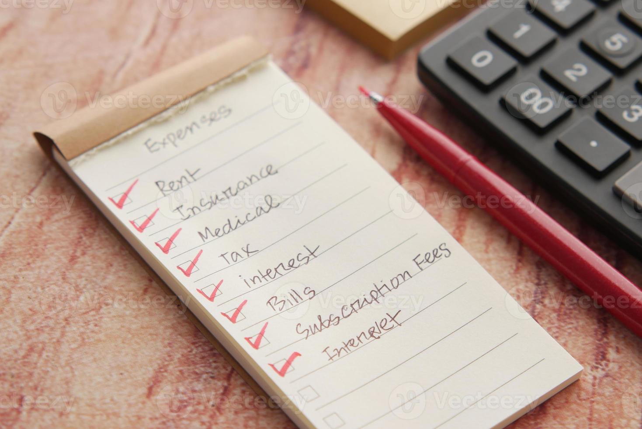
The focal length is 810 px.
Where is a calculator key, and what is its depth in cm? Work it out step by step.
Position in the image: (593, 146)
Edge pixels: (562, 134), (625, 159)
Span in the image = √((625 − 562)² + (159 − 134)²) = 68 px
Real span ≈ 1.6 cm
Distance = focal length × real span / span in the image = 810 × 1.6 / 68 = 19.1 cm
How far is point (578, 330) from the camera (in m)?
0.18
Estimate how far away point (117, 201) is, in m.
0.19
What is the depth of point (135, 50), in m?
0.23
